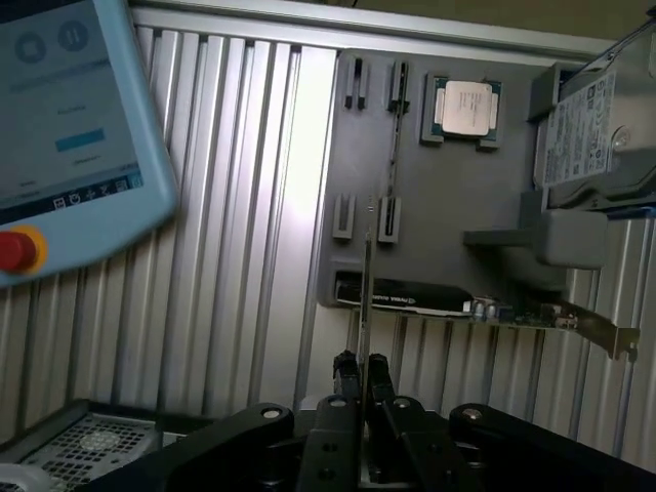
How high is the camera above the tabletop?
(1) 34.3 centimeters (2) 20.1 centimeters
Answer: 1
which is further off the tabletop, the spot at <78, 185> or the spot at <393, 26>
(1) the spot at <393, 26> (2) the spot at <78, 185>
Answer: 2
